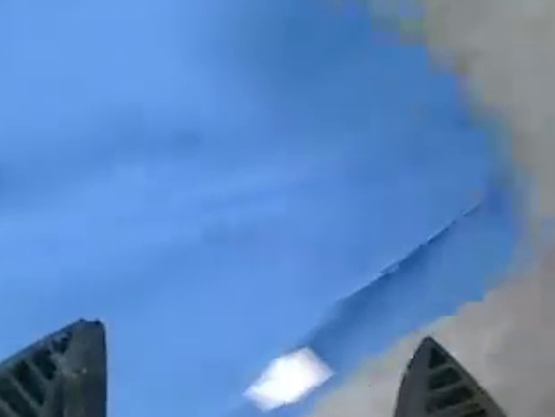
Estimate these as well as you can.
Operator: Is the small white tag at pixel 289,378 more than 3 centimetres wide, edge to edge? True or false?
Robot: False.
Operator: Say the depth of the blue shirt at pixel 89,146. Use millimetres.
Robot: 209 millimetres.
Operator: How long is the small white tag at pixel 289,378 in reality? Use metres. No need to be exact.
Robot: 0.02 metres.
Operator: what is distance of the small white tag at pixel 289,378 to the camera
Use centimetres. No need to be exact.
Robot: 22 centimetres.
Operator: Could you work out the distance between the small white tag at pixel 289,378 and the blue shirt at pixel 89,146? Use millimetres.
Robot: 84 millimetres.
